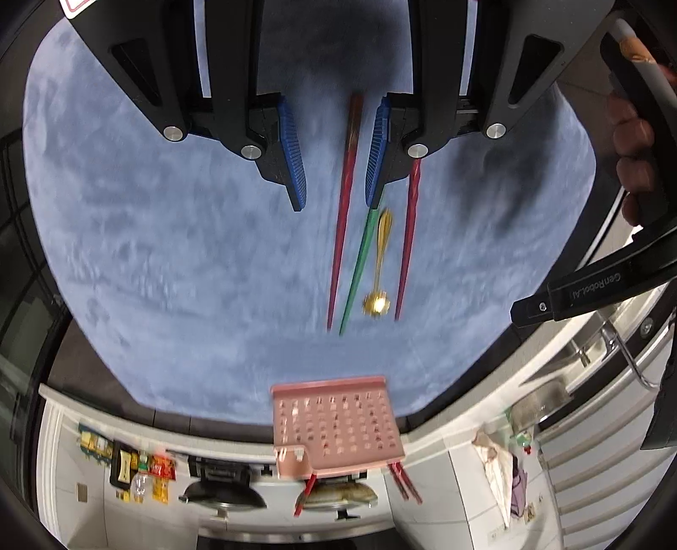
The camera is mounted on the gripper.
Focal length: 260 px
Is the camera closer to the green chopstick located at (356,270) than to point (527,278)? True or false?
True
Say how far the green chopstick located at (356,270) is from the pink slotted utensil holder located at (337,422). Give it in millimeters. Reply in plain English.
Close to 237 millimeters.
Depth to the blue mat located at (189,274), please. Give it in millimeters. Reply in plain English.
Estimated at 221 millimeters.
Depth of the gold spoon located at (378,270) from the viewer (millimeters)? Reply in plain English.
About 252 millimeters from the camera.
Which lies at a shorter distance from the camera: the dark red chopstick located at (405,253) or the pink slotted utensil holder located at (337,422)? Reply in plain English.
Closer: the dark red chopstick
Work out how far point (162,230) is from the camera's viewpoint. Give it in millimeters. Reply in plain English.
About 188 millimeters.
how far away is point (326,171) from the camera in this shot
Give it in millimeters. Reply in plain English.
About 185 millimeters.
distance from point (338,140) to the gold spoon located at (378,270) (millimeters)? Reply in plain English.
Estimated: 130 millimeters.
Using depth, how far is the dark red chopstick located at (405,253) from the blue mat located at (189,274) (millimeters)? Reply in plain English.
approx 206 millimeters
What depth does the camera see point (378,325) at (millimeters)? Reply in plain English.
Around 308 millimeters.
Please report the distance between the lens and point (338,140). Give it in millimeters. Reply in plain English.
I'd say 170 millimeters.
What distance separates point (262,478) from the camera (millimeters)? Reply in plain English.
879 millimeters, roughly.
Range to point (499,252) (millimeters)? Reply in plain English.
I'd estimate 263 millimeters.
